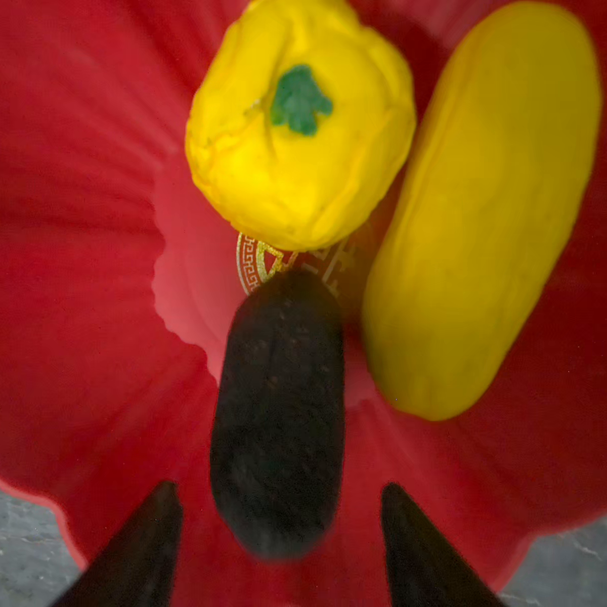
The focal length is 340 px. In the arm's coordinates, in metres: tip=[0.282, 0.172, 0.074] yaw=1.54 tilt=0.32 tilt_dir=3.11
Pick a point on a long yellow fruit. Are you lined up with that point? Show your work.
Long yellow fruit: pixel (501, 159)
Going straight down, the gripper lands at: (285, 399)
Gap right in the image ≈ 0.058 m
Gap up in the image ≈ 0.085 m
Image right, in the arm's axes = (cos(yaw), sin(yaw)) = (cos(1.54), sin(1.54)) = (0.031, 1.000)
Image up, in the arm's axes = (-sin(yaw), cos(yaw)) = (-1.000, 0.031)
Move = gap right × image right + gap up × image up = 0.058 × (0.031, 1.000) + 0.085 × (-1.000, 0.031) = (-0.083, 0.061) m
Goal = tip + move = (0.282, 0.172) + (-0.083, 0.061) = (0.199, 0.233) m
Distance to move = √((-0.083)² + 0.061²) = 0.103 m
Lined up (within 0.02 m)? 0.103 ≥ 0.02, so no
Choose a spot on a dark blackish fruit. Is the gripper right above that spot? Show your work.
Dark blackish fruit: pixel (278, 424)
Going straight down, the gripper lands at: (285, 399)
Gap right in the image ≈ -0.002 m
Gap up in the image ≈ 0.022 m (as if seen from straight overhead; perspective puts the point's pixel below the landing spot)
Image right, in the arm's axes = (cos(yaw), sin(yaw)) = (cos(1.54), sin(1.54)) = (0.031, 1.000)
Image up, in the arm's axes = (-sin(yaw), cos(yaw)) = (-1.000, 0.031)
Move = gap right × image right + gap up × image up = -0.002 × (0.031, 1.000) + 0.022 × (-1.000, 0.031) = (-0.022, -0.001) m
Goal = tip + move = (0.282, 0.172) + (-0.022, -0.001) = (0.260, 0.171) m
Distance to move = √((-0.022)² + (-0.001)²) = 0.022 m
Lined up (within 0.02 m)? 0.022 ≥ 0.02, so no
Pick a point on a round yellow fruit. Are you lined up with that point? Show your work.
Round yellow fruit: pixel (302, 115)
Going straight down, the gripper lands at: (285, 399)
Gap right in the image ≈ 0.004 m
Gap up in the image ≈ 0.092 m
Image right, in the arm's axes = (cos(yaw), sin(yaw)) = (cos(1.54), sin(1.54)) = (0.031, 1.000)
Image up, in the arm's axes = (-sin(yaw), cos(yaw)) = (-1.000, 0.031)
Move = gap right × image right + gap up × image up = 0.004 × (0.031, 1.000) + 0.092 × (-1.000, 0.031) = (-0.092, 0.007) m
Goal = tip + move = (0.282, 0.172) + (-0.092, 0.007) = (0.190, 0.179) m
Distance to move = √((-0.092)² + 0.007²) = 0.092 m
Lined up (within 0.02 m)? 0.092 ≥ 0.02, so no
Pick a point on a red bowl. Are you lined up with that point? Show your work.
Red bowl: pixel (73, 289)
Going straight down, the gripper lands at: (285, 399)
Gap right in the image ≈ -0.080 m
Gap up in the image ≈ 0.049 m
Image right, in the arm's axes = (cos(yaw), sin(yaw)) = (cos(1.54), sin(1.54)) = (0.031, 1.000)
Image up, in the arm's axes = (-sin(yaw), cos(yaw)) = (-1.000, 0.031)
Move = gap right × image right + gap up × image up = -0.080 × (0.031, 1.000) + 0.049 × (-1.000, 0.031) = (-0.051, -0.078) m
Goal = tip + move = (0.282, 0.172) + (-0.051, -0.078) = (0.231, 0.094) m
Distance to move = √((-0.051)² + (-0.078)²) = 0.093 m
Lined up (within 0.02 m)? 0.093 ≥ 0.02, so no
